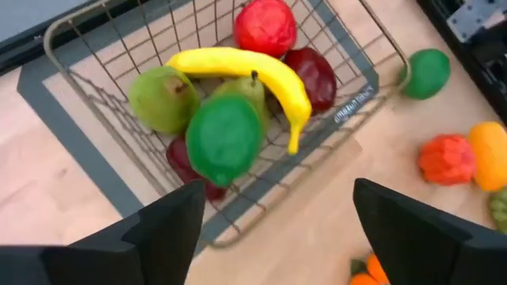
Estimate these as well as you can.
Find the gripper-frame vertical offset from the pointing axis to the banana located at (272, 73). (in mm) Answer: 34 mm up
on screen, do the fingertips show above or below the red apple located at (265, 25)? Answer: below
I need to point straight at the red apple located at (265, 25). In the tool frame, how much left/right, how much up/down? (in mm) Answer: 1 mm right, 84 mm up
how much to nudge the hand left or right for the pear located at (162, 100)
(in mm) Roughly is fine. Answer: 103 mm left
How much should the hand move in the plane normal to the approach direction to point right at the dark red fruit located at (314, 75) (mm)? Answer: 60 mm right, 29 mm up
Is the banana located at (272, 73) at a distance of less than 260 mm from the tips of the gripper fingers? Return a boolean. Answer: true
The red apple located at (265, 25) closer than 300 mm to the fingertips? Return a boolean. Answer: true
